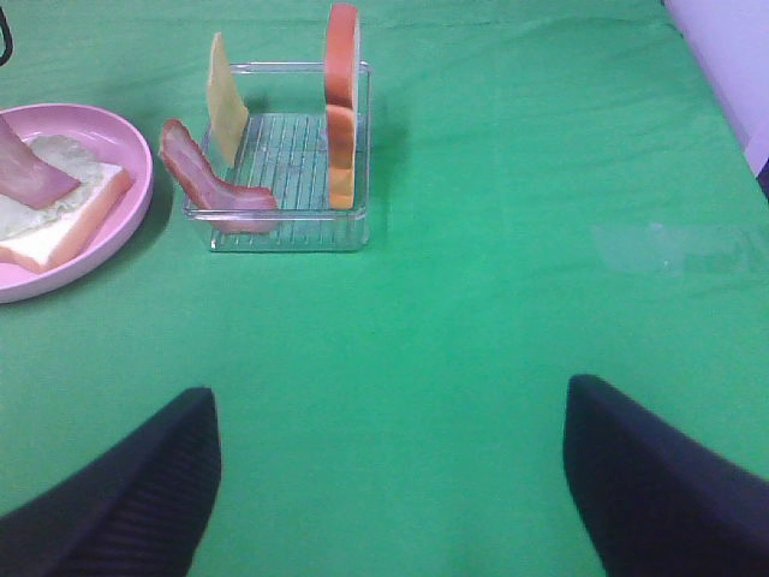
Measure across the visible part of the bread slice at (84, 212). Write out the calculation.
Actual size ≈ 10.7 cm
Edge pixels: (19, 263), (130, 177)
Apparent size = √((130 − 19)² + (263 − 177)²) = 140 px
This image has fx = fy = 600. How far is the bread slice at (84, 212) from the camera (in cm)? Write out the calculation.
Depth = focal length × actual size / apparent size = 600 × 10.7 / 140 = 45.9 cm
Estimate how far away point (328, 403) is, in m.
0.38
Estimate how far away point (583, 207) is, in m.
0.49
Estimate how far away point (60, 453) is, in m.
0.36
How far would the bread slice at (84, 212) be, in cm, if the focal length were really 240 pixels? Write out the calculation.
Depth = focal length × actual size / apparent size = 240 × 10.7 / 140 = 18.3 cm
